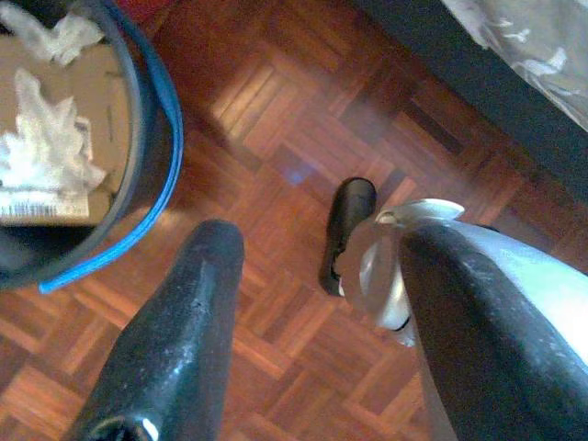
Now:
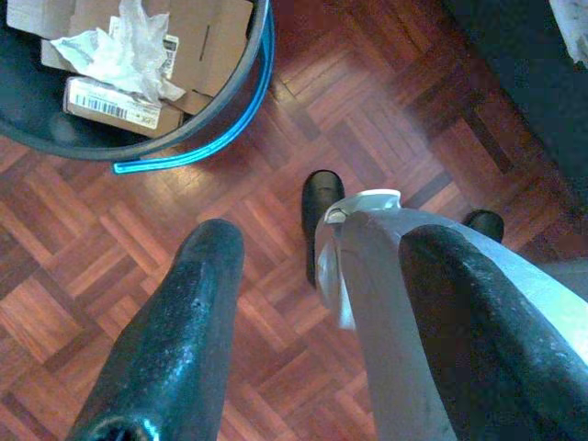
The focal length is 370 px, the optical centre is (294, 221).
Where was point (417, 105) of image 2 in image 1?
[352, 110]
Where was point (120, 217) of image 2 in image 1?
[93, 289]
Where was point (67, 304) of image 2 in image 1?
[66, 381]
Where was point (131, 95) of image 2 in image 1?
[55, 190]
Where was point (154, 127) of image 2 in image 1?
[87, 215]
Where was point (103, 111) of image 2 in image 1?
[32, 213]
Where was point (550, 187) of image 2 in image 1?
[506, 157]
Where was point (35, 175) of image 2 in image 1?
hidden
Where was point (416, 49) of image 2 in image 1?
[338, 55]
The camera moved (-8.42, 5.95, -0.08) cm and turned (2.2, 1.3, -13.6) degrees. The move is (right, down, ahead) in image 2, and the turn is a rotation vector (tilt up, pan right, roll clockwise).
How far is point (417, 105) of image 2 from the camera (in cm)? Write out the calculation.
Match in image 1: (352, 110)
Lens distortion: small
With the camera's turn undone = (352, 110) rotated by (-2.2, -1.3, 13.6) degrees = (365, 141)
Shift in x = 365 − 417 = -52 px
Pixels from centre = 365 − 294 = 71 px
Depth = (focal length × move right − pixels from centre × move ahead) ÷ shift = (370 × (-8.42) − 71 × (-0.08)) ÷ (-52) = (-3115.4 − (-5.68)) ÷ (-52) = -3109.72 ÷ (-52) = 59.8 cm
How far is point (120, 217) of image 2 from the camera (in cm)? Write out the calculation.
Match in image 1: (93, 289)
Lens distortion: small
With the camera's turn undone = (93, 289) rotated by (-2.2, -1.3, 13.6) degrees = (69, 253)
Shift in x = 69 − 120 = -51 px
Pixels from centre = 69 − 294 = -225 px
Depth = (focal length × move right − pixels from centre × move ahead) ÷ shift = (370 × (-8.42) − (-225) × (-0.08)) ÷ (-51) = (-3115.4 − 18) ÷ (-51) = -3133.4 ÷ (-51) = 61.4 cm
